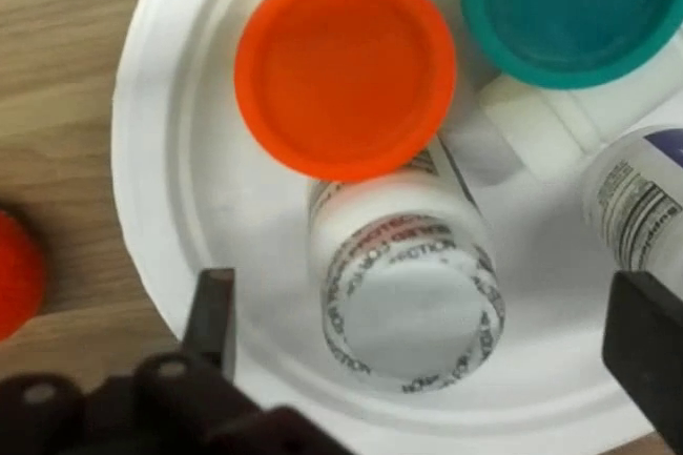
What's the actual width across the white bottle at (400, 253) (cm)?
About 3.8cm
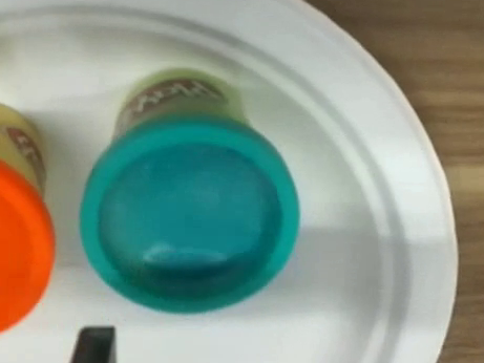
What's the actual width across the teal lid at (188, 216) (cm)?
About 5.0cm
